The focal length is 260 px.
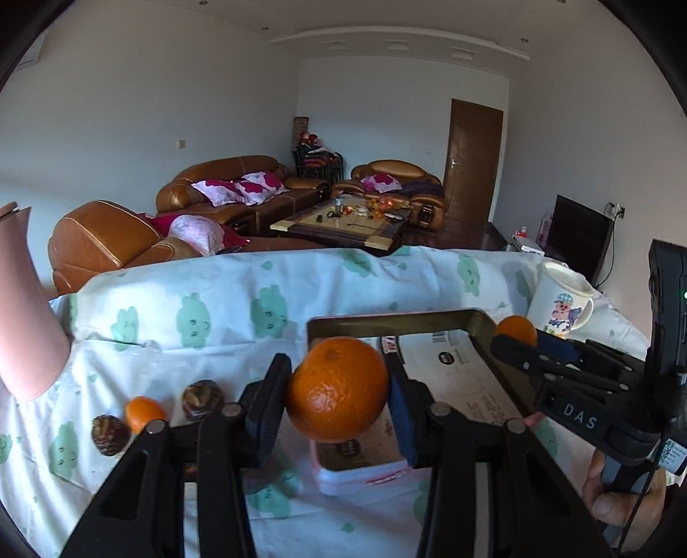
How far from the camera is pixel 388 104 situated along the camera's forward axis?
134.09 inches

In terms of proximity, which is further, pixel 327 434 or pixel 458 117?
pixel 458 117

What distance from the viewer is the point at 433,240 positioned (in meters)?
3.012

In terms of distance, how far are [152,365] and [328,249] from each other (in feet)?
0.831

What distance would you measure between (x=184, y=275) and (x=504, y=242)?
3.974 metres

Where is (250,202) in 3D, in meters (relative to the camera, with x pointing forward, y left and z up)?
(2.292, 0.812, 0.859)

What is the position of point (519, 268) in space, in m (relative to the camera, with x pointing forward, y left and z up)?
(0.377, -0.322, 0.045)

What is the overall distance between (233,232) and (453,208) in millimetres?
3792

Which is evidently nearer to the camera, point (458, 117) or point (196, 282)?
point (196, 282)

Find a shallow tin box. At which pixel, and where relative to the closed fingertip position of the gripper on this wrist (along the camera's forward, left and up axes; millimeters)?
(387,320), offset (128, -51, 8)

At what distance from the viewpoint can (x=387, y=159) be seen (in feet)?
12.675

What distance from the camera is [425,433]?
0.224 ft

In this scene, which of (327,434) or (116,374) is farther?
(116,374)

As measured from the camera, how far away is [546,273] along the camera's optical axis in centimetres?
26.9

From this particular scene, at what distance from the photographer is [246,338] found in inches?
10.68

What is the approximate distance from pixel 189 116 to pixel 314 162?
2077 millimetres

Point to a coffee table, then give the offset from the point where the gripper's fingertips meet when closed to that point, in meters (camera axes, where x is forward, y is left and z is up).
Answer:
(344,223), offset (1.603, -0.056, 0.506)

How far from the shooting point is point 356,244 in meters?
1.496

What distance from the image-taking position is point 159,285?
0.860ft
